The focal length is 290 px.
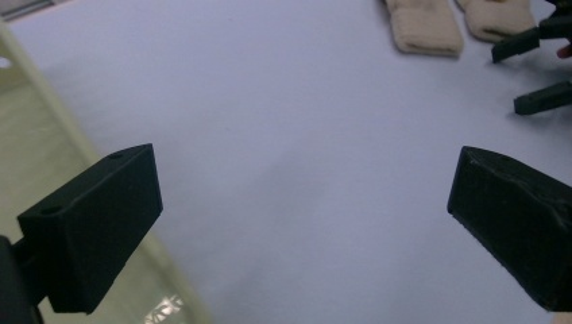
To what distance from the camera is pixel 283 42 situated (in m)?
0.308

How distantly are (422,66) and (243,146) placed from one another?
8.29 inches

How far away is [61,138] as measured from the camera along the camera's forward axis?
223 millimetres

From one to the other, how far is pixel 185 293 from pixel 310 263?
82 millimetres

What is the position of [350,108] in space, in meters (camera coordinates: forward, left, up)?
(0.269, -0.060, 0.049)

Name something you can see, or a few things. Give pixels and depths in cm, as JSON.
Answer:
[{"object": "glove cuffs", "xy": [426, 26], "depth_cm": 31.1}]

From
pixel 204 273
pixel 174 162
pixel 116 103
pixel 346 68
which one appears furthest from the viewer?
pixel 346 68

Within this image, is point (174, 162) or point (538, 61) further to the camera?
point (538, 61)

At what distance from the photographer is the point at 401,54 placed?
1.028ft

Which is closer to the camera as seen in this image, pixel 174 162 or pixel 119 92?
pixel 174 162

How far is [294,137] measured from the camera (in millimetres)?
248

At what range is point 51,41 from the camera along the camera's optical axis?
282 mm

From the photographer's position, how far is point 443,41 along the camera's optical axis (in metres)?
0.303

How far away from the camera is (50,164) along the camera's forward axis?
212mm

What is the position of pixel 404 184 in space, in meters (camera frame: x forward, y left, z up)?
(0.234, -0.096, -0.018)

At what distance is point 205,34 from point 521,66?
348mm

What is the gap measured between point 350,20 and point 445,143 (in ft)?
0.592

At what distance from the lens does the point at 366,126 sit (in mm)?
260
